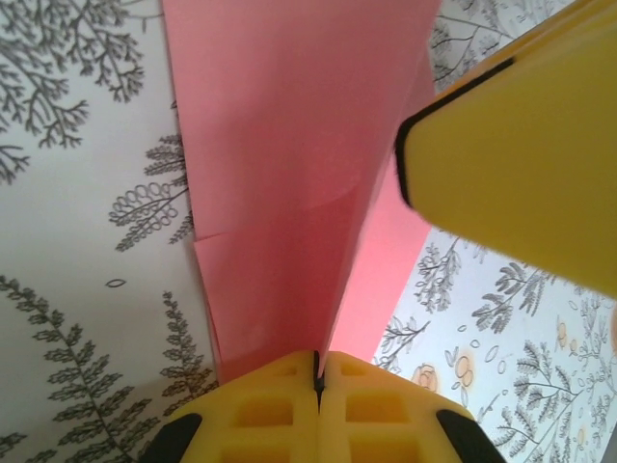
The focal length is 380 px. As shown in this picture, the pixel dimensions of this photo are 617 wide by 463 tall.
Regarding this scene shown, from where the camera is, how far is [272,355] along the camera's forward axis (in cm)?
9.3

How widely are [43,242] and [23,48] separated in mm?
34

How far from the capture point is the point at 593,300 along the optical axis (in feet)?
0.787

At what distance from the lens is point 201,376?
83mm

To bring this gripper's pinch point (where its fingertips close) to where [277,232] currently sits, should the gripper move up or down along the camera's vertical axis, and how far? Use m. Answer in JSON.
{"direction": "up", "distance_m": 0.034}

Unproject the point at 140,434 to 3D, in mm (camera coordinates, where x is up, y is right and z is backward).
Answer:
(-41, -35, -75)

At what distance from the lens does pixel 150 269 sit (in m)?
0.077

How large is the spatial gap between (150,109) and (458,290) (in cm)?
12.3

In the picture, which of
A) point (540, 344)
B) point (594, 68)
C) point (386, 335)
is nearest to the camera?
point (594, 68)

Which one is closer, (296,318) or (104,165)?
(104,165)

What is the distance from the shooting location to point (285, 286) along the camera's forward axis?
0.095 m

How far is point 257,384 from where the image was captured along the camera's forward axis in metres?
0.073

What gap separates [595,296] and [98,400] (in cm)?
28.2

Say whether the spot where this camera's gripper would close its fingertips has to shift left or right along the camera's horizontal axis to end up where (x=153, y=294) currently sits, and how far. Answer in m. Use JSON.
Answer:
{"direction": "left", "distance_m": 0.035}

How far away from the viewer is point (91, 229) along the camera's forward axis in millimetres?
71

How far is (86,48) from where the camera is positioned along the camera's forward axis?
0.234 feet

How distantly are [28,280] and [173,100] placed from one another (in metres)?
0.045

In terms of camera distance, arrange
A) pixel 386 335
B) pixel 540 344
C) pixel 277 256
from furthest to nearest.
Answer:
pixel 540 344, pixel 386 335, pixel 277 256

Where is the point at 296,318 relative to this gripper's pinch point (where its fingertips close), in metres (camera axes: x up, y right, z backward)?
(0.012, -0.006, -0.003)

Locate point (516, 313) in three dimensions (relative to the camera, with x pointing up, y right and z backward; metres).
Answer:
(-0.038, 0.096, -0.175)

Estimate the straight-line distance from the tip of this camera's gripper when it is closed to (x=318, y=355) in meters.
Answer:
0.009

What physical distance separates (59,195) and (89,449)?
0.156 ft

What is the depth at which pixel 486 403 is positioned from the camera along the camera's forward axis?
156 mm

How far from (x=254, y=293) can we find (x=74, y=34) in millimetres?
64

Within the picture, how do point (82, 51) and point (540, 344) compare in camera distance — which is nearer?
point (82, 51)

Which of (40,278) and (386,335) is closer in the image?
(40,278)

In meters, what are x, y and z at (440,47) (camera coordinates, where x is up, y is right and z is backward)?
(0.071, 0.049, -0.143)
